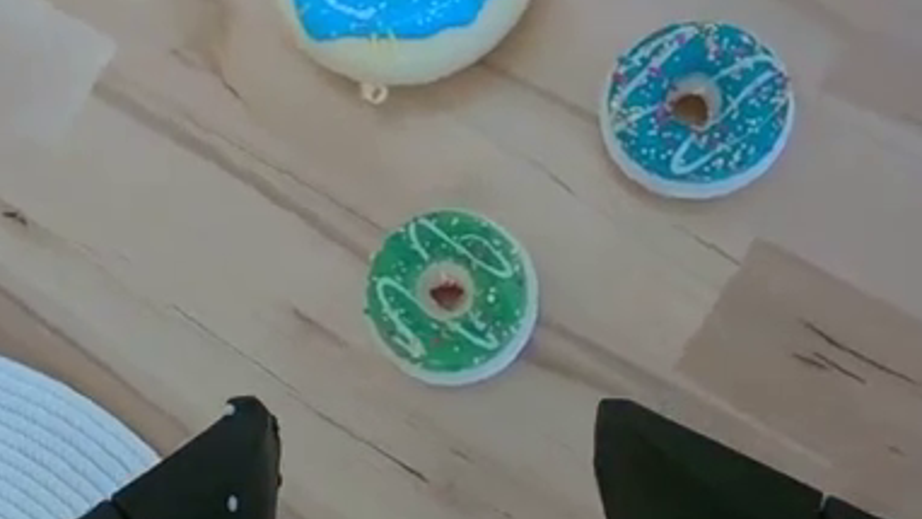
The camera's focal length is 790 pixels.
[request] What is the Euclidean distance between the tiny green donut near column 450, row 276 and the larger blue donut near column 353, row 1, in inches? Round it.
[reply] Around 3 inches, point to point.
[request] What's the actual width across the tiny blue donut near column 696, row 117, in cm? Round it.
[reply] 5 centimeters
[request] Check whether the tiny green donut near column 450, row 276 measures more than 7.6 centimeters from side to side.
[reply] no
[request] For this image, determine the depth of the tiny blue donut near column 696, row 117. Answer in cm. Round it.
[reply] Its depth is about 21 centimeters.
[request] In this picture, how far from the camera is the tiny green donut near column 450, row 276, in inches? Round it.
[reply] The depth is 9 inches.
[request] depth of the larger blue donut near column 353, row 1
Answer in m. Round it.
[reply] Roughly 0.22 meters from the viewpoint.
